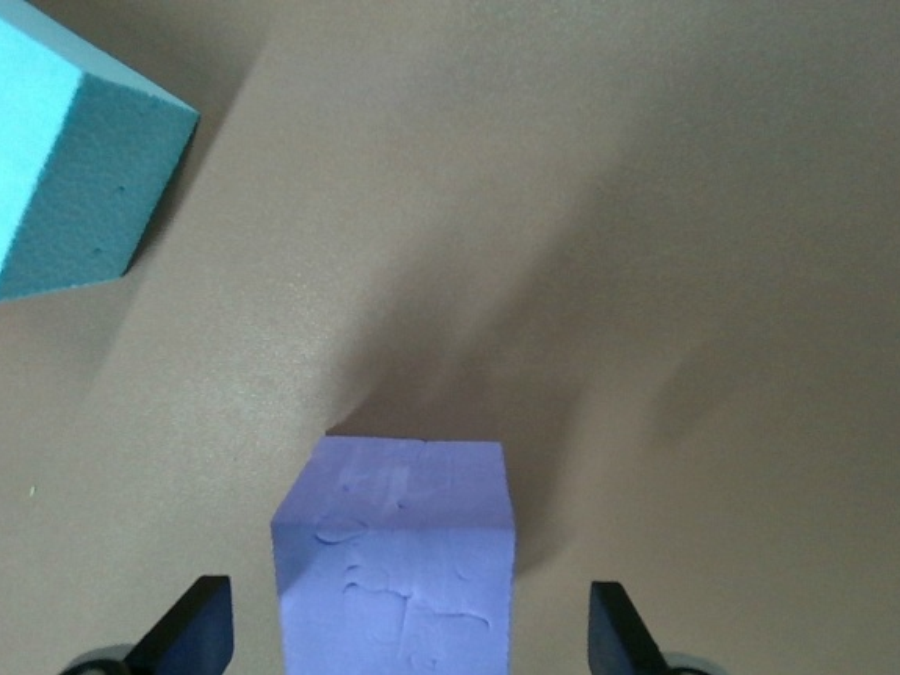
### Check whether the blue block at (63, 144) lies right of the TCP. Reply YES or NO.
NO

